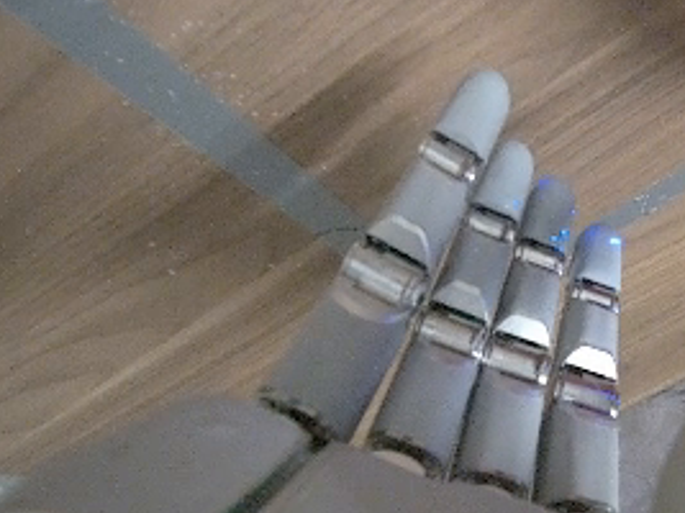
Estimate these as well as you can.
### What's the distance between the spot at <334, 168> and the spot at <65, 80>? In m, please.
Around 0.075 meters

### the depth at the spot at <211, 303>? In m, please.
Around 0.266 meters

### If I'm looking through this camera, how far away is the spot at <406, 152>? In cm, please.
Around 22.0 centimeters

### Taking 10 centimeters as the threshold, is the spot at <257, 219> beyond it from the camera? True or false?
True

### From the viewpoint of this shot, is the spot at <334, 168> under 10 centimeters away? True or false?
False

